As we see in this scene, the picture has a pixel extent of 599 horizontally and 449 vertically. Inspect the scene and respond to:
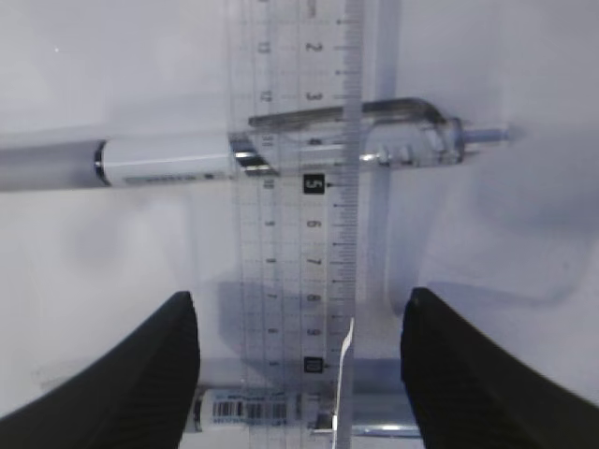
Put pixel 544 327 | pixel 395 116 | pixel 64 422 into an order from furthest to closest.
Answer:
1. pixel 544 327
2. pixel 395 116
3. pixel 64 422

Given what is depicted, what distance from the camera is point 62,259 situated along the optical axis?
13.0 centimetres

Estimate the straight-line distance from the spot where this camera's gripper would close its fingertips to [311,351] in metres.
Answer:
0.014

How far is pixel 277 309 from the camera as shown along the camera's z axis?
12.2 centimetres

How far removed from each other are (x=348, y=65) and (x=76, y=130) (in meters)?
0.070

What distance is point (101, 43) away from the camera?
0.362 ft

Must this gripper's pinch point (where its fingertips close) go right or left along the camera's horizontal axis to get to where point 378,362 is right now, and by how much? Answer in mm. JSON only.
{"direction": "right", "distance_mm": 24}

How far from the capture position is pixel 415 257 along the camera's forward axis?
0.122 meters

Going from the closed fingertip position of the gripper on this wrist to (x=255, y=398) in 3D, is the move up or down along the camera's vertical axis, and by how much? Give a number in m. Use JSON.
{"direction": "down", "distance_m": 0.030}

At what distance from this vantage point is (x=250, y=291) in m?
0.124

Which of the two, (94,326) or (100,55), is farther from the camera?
(94,326)

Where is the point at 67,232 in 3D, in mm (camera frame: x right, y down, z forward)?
(-64, 7, 127)

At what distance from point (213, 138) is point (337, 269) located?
45mm

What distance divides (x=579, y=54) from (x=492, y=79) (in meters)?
0.019

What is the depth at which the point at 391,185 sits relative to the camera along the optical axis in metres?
0.117

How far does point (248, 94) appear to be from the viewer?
0.111m

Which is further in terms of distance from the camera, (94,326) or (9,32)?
(94,326)

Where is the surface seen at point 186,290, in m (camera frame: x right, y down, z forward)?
(-0.032, 0.024, 0.130)

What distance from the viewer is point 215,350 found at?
136 millimetres

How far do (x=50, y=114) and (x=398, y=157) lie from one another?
8.7 cm

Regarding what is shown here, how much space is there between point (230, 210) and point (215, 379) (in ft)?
0.177

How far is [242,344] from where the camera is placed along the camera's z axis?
0.439ft

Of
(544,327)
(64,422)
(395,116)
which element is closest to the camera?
(64,422)

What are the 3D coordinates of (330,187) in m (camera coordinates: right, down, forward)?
(0.007, -0.005, 0.109)

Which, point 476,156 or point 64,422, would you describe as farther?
point 476,156

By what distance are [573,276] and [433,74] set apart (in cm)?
6.4

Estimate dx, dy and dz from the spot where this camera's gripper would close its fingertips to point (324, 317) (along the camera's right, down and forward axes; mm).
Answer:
(7, 4, 0)
